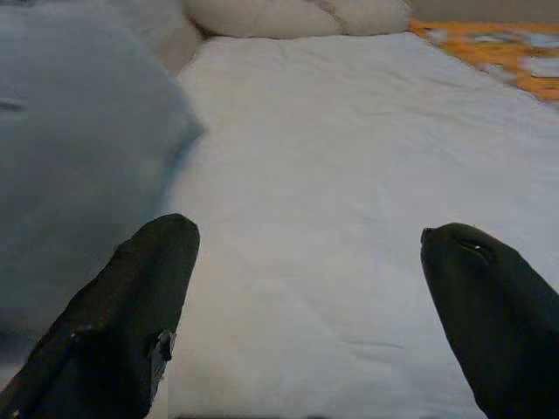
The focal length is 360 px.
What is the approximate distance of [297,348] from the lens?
0.917 feet

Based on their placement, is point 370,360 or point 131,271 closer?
point 131,271

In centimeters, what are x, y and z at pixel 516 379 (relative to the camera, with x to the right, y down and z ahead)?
(4.2, 3.1, 6.5)

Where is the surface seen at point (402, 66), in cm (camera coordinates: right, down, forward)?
(28.7, -35.2, 86.8)

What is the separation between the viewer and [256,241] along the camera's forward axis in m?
0.353

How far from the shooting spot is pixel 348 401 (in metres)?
0.271

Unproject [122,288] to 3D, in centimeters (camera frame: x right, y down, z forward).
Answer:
(-2.9, 1.4, 6.4)

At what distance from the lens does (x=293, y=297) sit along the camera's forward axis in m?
0.305

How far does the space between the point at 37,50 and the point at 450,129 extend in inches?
21.82

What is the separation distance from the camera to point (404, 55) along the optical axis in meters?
0.941

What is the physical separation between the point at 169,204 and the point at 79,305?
0.347 metres

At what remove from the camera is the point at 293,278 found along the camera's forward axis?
12.54 inches

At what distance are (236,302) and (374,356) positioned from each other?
0.119m

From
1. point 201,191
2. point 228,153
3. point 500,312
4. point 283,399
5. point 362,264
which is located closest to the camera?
point 500,312

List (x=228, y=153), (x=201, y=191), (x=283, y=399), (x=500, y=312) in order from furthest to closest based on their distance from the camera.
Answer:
(x=228, y=153)
(x=201, y=191)
(x=283, y=399)
(x=500, y=312)

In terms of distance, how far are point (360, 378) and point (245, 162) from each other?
29.9cm

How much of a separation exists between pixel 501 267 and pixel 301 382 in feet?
0.770

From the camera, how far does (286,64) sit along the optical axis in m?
0.876

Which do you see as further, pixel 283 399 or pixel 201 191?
pixel 201 191

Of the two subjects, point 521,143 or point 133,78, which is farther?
point 521,143

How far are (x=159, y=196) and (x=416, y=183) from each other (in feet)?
1.014

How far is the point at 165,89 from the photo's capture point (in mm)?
438

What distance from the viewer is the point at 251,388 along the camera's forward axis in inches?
10.58
